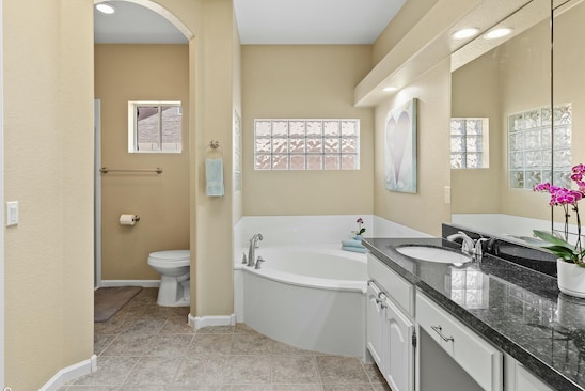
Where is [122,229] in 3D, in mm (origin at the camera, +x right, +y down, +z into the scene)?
(-1937, 379, 3453)

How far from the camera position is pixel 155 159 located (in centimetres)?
345

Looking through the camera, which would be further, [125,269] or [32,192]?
[125,269]

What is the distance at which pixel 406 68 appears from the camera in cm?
229

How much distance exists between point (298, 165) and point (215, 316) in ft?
5.84

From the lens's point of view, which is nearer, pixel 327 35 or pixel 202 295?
pixel 202 295

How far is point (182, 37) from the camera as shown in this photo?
129 inches

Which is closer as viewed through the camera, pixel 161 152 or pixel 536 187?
pixel 536 187

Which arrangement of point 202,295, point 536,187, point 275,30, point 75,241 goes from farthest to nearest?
point 275,30 > point 202,295 > point 75,241 > point 536,187

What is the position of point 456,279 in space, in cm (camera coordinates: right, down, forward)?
(69, 35, 137)

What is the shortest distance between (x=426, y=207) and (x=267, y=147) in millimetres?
1764

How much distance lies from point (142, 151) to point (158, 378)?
7.90 ft

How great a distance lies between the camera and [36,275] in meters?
1.64

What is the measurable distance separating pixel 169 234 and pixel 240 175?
1094 millimetres

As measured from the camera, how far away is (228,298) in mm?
2642

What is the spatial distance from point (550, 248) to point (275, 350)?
1.79 meters

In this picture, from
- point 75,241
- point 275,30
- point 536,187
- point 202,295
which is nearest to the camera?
point 536,187

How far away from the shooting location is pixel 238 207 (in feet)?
10.3

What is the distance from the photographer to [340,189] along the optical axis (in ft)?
11.7

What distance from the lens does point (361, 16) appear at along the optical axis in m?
2.85

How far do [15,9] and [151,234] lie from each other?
245 centimetres

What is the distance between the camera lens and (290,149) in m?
3.49

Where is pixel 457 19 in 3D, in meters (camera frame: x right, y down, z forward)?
(0.84, -0.90, 1.61)
